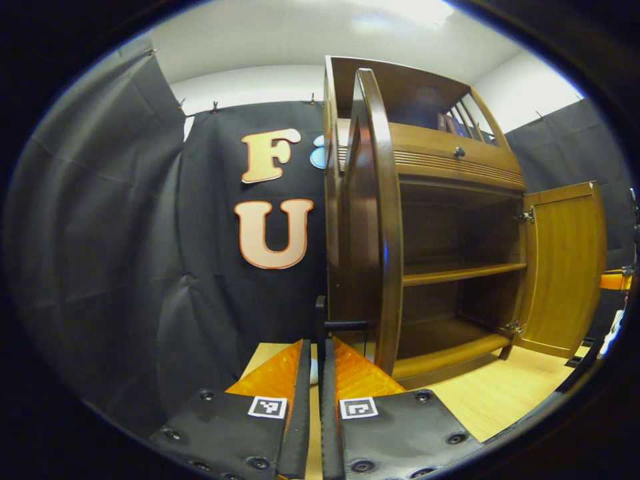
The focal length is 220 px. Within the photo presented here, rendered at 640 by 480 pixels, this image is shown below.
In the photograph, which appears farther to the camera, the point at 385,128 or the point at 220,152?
the point at 220,152

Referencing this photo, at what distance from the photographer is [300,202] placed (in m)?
0.86

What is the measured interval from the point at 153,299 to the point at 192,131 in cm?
96.9

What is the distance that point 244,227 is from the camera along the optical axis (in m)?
0.87

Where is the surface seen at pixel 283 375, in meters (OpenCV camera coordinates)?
(-0.018, 0.075, 0.083)

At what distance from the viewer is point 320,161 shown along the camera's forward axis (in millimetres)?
885

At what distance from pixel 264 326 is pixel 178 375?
0.52 m

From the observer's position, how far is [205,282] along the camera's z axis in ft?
2.81

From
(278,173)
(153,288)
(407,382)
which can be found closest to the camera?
(407,382)

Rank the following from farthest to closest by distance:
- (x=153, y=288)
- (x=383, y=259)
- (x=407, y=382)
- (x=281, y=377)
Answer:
(x=153, y=288)
(x=407, y=382)
(x=383, y=259)
(x=281, y=377)

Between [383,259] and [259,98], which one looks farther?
[259,98]

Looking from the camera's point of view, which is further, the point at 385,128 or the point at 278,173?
the point at 278,173

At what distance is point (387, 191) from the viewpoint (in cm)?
13.2

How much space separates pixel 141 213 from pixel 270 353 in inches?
31.16

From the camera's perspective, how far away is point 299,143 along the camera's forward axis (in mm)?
890

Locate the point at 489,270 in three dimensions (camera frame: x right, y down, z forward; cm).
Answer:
(41.4, 8.1, 39.7)

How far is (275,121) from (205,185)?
1.640 feet

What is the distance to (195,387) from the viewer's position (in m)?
0.60

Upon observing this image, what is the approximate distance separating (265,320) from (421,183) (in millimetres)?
912

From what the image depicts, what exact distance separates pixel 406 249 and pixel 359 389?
74.3 centimetres

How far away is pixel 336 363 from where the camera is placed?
9.6cm

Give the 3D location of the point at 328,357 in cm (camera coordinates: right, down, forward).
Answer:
(0.5, 7.3, 10.0)

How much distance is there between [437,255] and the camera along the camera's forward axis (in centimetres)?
74.7
